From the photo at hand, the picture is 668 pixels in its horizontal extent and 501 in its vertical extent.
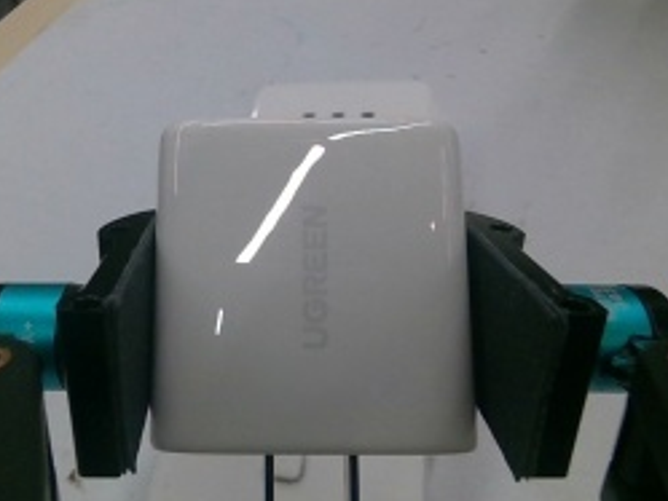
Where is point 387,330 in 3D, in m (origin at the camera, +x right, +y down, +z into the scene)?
(0.008, 0.012, 0.092)

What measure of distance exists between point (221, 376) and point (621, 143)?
0.27m

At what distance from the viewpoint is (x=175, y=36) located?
1.269 feet

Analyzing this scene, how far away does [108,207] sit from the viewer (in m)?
0.30

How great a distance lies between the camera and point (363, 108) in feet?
0.93

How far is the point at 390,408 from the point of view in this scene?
3.58 inches

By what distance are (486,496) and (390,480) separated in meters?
0.04

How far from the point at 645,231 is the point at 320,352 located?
220 millimetres

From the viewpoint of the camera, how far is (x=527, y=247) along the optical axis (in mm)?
265

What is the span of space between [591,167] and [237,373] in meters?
0.25

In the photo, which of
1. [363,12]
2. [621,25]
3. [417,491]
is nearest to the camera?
[417,491]

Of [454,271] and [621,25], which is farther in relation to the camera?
[621,25]

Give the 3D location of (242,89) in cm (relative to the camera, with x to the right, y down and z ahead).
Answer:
(-5.6, -9.7, 34.6)

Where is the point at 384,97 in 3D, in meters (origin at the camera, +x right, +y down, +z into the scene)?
(0.023, -0.073, 0.285)

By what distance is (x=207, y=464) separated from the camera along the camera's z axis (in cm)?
18.8

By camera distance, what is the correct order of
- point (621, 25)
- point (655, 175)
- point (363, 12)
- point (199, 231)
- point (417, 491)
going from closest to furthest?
1. point (199, 231)
2. point (417, 491)
3. point (655, 175)
4. point (621, 25)
5. point (363, 12)

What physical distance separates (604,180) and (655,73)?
8.2 centimetres

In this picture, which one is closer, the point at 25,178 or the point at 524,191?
the point at 524,191

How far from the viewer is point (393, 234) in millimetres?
92

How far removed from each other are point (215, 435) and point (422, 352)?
0.112 feet

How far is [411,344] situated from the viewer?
92mm

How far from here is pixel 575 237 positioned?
0.27 m
